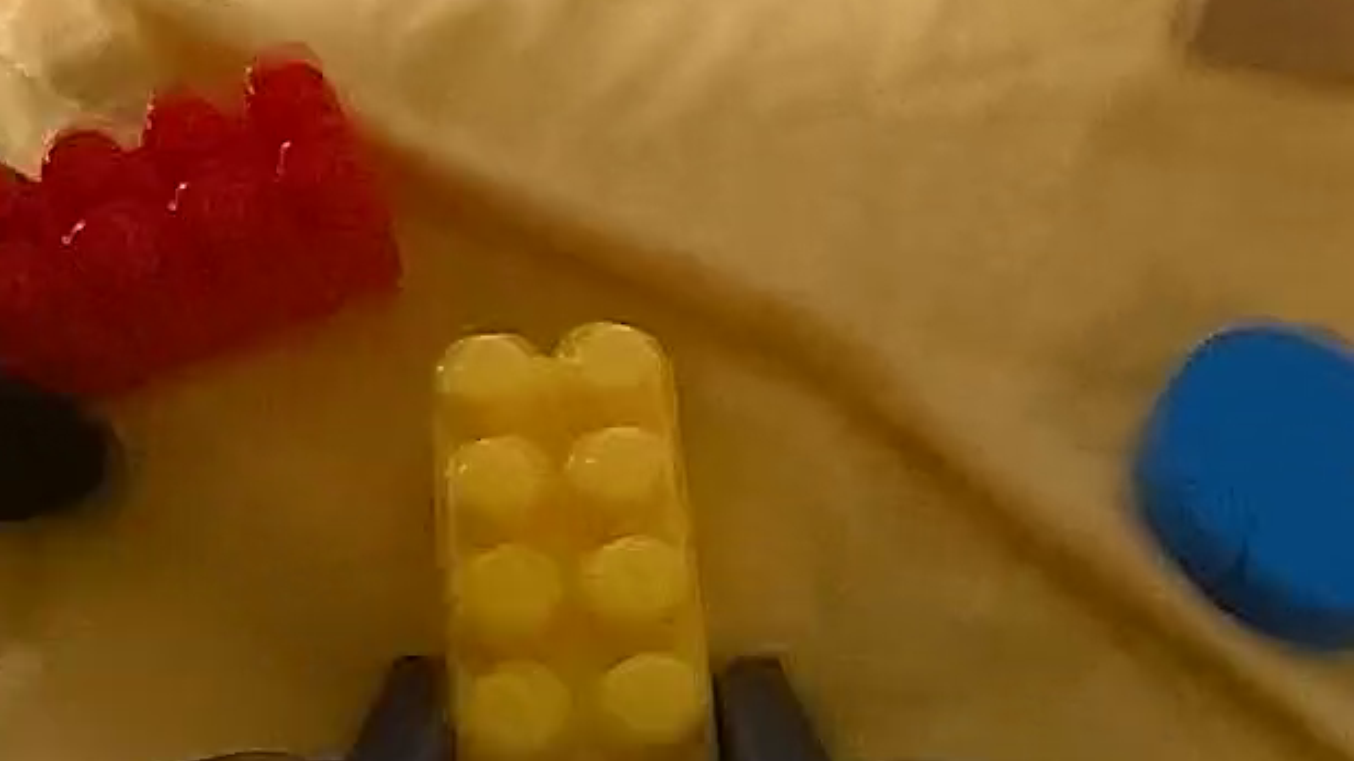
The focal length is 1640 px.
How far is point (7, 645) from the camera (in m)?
0.164
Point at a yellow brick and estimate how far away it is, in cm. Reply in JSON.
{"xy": [573, 584], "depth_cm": 13.9}
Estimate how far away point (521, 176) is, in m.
0.200
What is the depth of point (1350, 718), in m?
0.160
